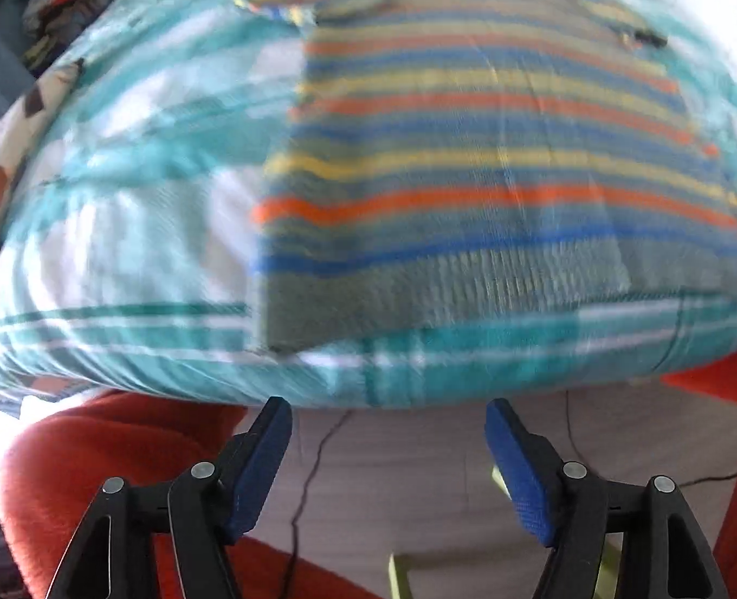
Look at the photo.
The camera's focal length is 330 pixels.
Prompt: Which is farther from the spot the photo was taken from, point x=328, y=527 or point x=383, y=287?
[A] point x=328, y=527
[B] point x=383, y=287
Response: [A] point x=328, y=527

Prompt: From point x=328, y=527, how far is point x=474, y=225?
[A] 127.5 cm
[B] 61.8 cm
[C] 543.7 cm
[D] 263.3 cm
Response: [B] 61.8 cm

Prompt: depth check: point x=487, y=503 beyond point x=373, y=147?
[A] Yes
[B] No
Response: [A] Yes

